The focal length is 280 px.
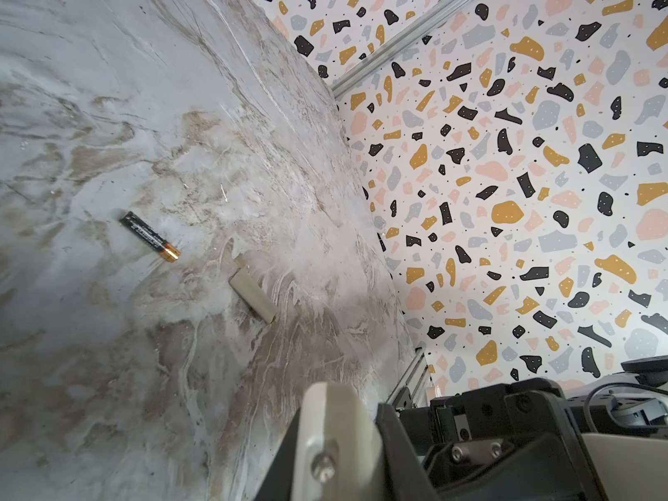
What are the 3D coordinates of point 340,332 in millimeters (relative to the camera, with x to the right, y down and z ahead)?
(9, 113, 407)

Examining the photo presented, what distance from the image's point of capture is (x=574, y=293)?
0.606 m

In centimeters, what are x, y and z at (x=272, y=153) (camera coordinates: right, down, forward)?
(-8.8, -12.8, 41.1)

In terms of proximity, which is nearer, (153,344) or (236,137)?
(153,344)

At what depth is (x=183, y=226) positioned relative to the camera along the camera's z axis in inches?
9.64

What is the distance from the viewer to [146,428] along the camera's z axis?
0.566ft

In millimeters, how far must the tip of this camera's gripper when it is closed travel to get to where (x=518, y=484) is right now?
74

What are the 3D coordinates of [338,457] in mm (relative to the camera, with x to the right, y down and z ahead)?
(1, 42, 59)

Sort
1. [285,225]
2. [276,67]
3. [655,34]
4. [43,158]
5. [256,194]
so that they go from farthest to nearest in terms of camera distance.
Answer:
[655,34]
[276,67]
[285,225]
[256,194]
[43,158]

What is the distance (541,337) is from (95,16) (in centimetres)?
85.8

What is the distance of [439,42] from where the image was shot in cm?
73.0

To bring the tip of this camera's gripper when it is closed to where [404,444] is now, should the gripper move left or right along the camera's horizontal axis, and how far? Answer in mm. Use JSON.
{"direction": "right", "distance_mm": 17}

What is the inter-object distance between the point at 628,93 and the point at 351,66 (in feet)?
2.049

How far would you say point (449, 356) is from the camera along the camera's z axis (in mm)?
707

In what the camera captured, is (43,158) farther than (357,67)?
No

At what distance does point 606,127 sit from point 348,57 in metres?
0.614

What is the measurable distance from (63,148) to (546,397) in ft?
1.013

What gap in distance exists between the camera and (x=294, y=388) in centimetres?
29.2

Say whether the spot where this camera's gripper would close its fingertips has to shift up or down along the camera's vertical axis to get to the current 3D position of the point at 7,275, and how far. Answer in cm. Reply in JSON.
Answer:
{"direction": "up", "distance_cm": 4.3}

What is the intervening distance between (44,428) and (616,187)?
35.00 inches

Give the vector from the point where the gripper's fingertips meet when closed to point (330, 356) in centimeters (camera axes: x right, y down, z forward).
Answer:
(-0.6, 7.7, 27.5)

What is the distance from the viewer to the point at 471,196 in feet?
2.290

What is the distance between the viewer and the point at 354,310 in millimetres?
470

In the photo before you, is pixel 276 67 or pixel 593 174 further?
pixel 593 174

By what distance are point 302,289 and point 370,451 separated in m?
0.303

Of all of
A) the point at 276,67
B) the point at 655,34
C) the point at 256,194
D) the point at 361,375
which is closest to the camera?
the point at 256,194

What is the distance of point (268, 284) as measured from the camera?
31.2 cm
